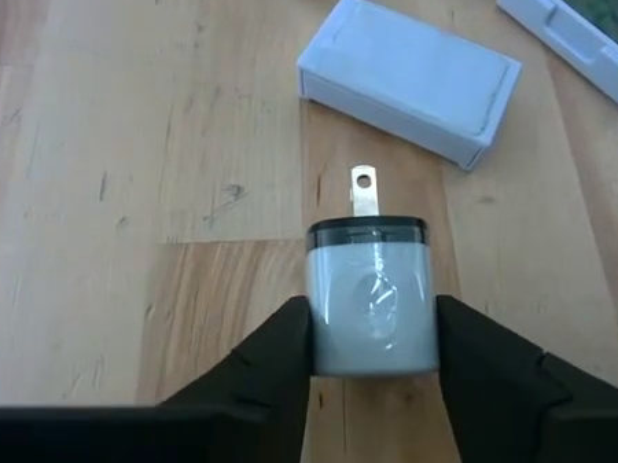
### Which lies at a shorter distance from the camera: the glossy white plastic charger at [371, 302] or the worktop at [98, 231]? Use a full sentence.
Looking at the glossy white plastic charger at [371, 302] and the worktop at [98, 231], the camera sits closer to the glossy white plastic charger.

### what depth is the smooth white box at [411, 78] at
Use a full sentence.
Along the camera's viewing axis, the smooth white box at [411, 78] is 13.2 centimeters out.

